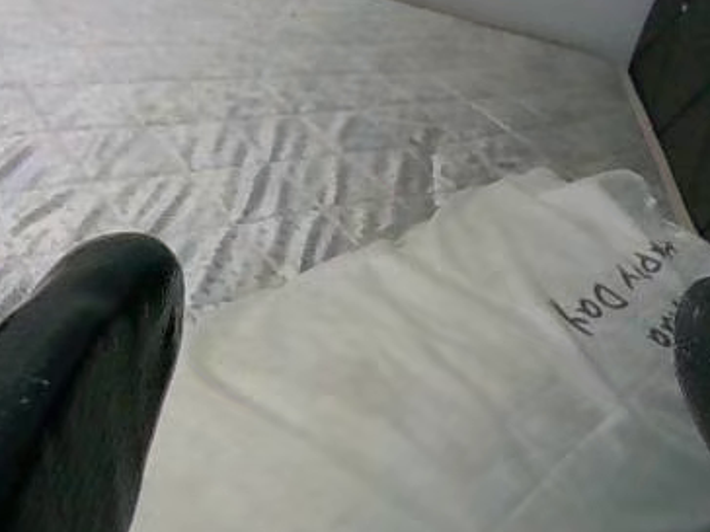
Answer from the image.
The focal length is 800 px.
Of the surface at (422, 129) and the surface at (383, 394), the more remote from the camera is the surface at (422, 129).
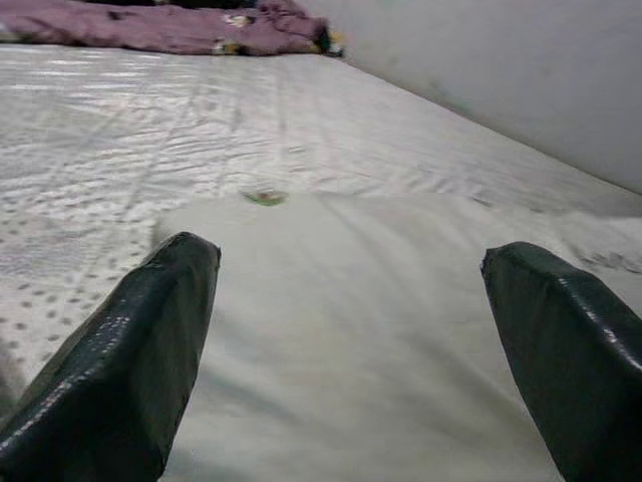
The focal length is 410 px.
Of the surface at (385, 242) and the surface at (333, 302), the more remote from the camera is the surface at (385, 242).
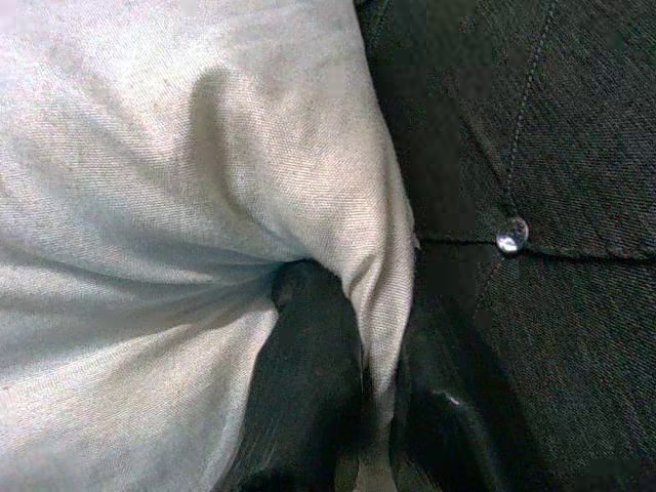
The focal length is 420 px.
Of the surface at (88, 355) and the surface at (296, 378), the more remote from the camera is the surface at (88, 355).
